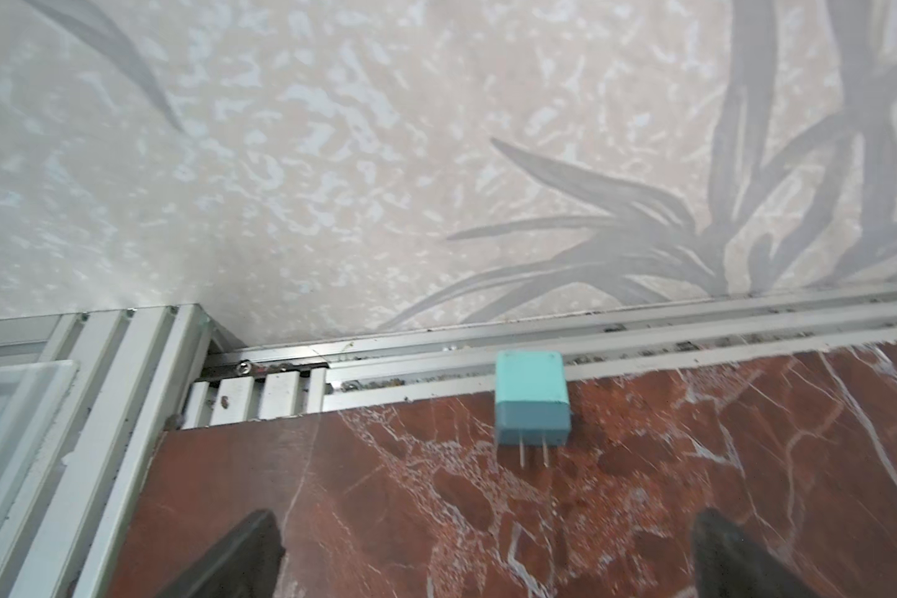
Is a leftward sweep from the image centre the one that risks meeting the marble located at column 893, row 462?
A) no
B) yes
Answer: A)
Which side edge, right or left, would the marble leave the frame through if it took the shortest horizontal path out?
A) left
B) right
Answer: B)
